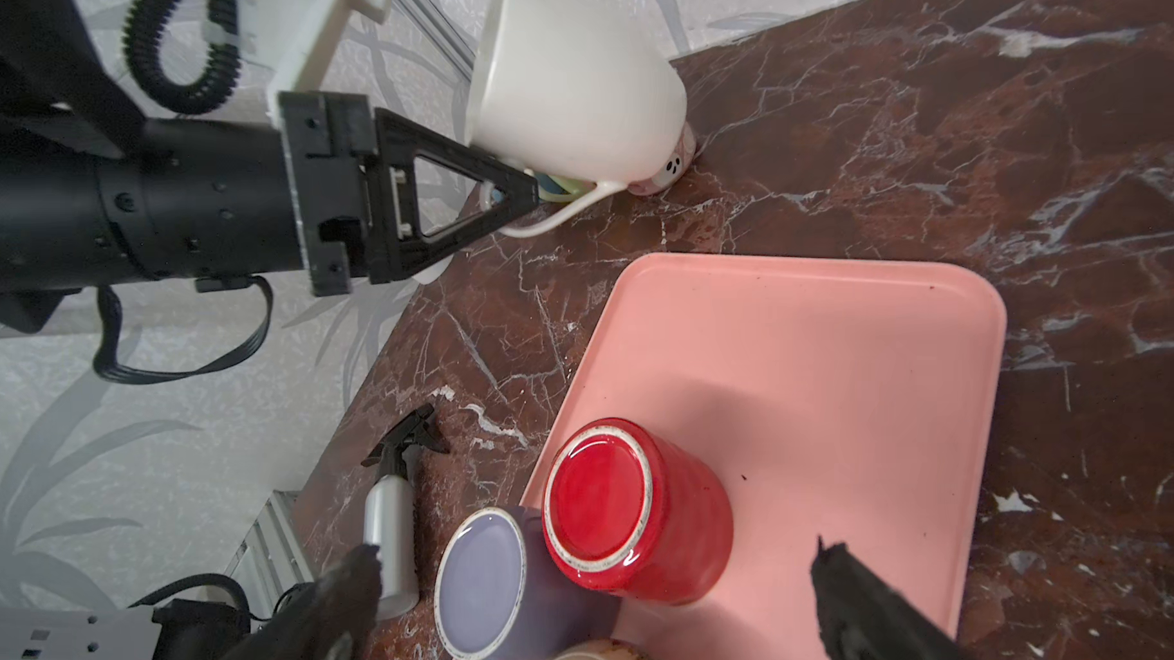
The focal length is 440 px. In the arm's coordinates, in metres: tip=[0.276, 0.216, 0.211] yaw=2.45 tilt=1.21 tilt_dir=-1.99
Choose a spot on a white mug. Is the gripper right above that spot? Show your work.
White mug: pixel (577, 96)
Going straight down, the gripper lands at: (811, 624)
Error right in the picture ≈ 0.002 m
Error up in the picture ≈ 0.173 m
Picture right, in the arm's axes = (cos(yaw), sin(yaw)) = (cos(2.45), sin(2.45)) = (-0.770, 0.638)
Picture up, in the arm's axes = (-sin(yaw), cos(yaw)) = (-0.638, -0.770)
Move = error right × picture right + error up × picture up = 0.002 × (-0.770, 0.638) + 0.173 × (-0.638, -0.770) = (-0.112, -0.132) m
Goal = tip + move = (0.276, 0.216) + (-0.112, -0.132) = (0.164, 0.084) m
Distance to move = √((-0.112)² + (-0.132)²) = 0.173 m
Lined up (within 0.02 m)? 0.173 ≥ 0.02, so no
